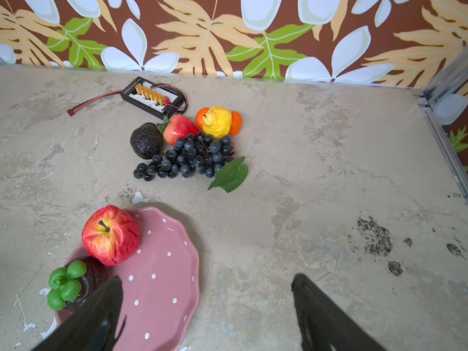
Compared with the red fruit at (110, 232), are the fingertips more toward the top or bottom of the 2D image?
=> bottom
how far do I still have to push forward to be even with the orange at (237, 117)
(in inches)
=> 12.8 inches
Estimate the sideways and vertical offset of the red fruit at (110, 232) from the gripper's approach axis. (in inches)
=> left by 4.8 inches, then down by 3.2 inches
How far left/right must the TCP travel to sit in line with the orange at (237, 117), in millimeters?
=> right by 58 millimeters
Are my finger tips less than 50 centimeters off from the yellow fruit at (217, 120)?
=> yes
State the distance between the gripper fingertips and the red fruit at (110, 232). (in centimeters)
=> 19.5 centimeters
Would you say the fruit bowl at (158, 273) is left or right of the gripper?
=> left
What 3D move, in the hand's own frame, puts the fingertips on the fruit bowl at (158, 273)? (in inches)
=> left by 2.7 inches, then down by 6.2 inches, then forward by 5.2 inches
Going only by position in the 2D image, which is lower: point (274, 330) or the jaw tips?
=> point (274, 330)
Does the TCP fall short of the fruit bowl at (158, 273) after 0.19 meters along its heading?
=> no
